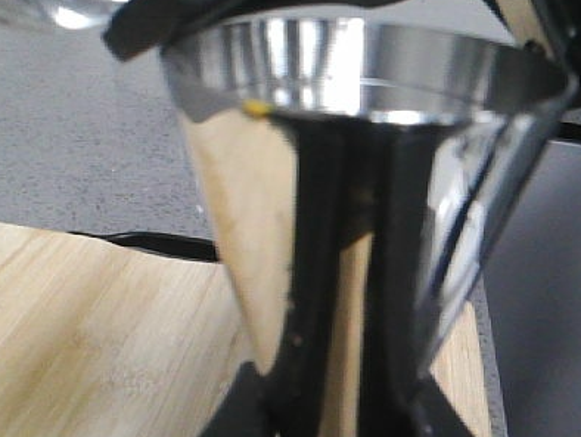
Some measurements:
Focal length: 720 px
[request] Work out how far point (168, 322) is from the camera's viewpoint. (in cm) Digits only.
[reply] 29.9
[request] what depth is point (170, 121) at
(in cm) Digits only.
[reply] 54.1
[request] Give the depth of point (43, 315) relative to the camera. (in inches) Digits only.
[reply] 11.6
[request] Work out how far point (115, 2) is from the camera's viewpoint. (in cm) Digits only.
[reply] 10.4
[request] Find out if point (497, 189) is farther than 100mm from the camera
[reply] no
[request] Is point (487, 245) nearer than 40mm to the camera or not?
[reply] no
